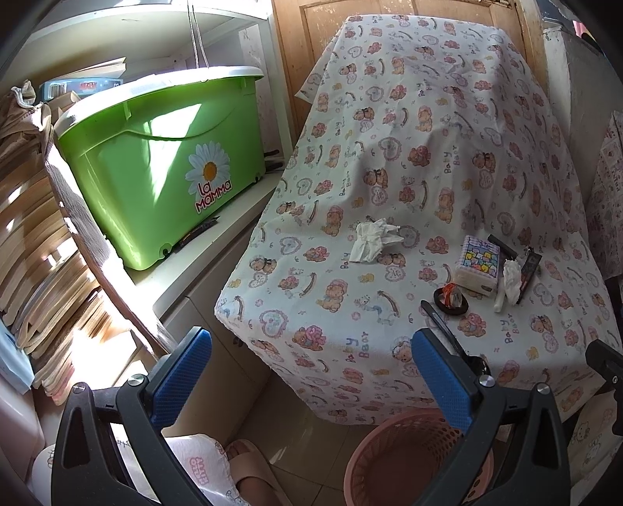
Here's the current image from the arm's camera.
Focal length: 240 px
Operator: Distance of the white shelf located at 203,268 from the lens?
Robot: I'd estimate 34.5 cm.
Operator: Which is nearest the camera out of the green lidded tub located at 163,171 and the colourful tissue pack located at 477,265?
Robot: That would be the colourful tissue pack.
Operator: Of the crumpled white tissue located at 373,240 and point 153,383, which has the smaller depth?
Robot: Looks like point 153,383.
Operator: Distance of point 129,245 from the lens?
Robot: Estimated at 27.8 cm.
